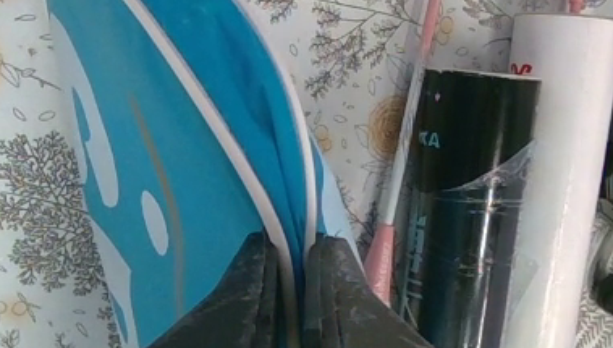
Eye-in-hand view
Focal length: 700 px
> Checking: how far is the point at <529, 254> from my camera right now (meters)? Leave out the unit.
0.428
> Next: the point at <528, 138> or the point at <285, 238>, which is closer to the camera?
point at <285, 238>
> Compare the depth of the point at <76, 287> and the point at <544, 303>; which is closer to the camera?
point at <76, 287>
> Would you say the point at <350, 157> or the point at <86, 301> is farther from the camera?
point at <350, 157>
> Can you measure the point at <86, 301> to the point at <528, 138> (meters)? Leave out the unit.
0.252
